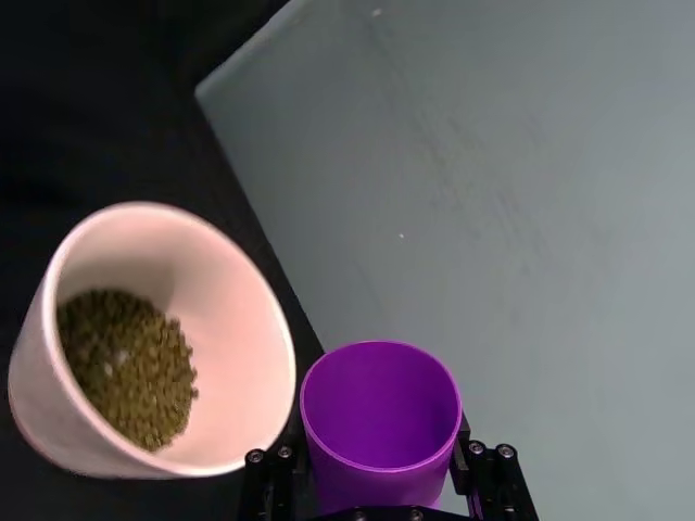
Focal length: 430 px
1. Looking at this photo, is the cream-white bowl at column 252, row 316 or the cup at column 378, row 413 farther from where the picture was taken? Reply in plain English.
Given the cream-white bowl at column 252, row 316 and the cup at column 378, row 413, the farther one from the lens is the cream-white bowl.
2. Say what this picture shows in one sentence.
A gripper holds a purple cup next to a larger pale pink container with small green pellets or beans in it, near a grey surface.
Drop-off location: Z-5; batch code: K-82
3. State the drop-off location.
Z-5
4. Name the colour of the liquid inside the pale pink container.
It holds small greenish pellets or beans, not liquid.
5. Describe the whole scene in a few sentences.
A black gripper at the bottom edge holds an empty-looking purple cup. To its left is a pale pink container partly filled with small greenish pellets or beans. A plain grey surface fills most of the right side, and the area on the left is black.
